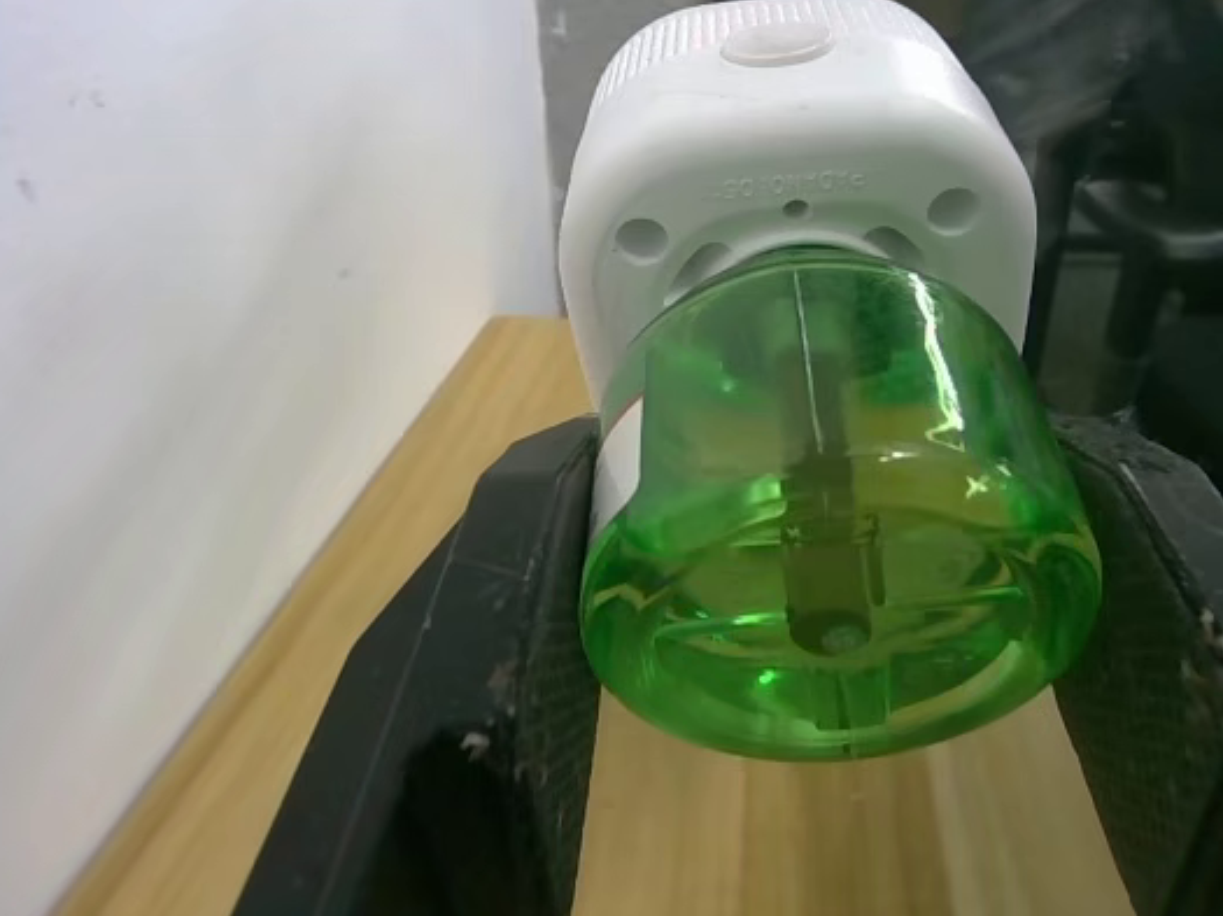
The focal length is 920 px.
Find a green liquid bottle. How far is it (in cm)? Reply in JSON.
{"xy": [844, 565], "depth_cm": 6.9}
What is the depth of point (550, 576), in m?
0.066
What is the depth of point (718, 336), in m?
0.078
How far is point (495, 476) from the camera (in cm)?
7.6
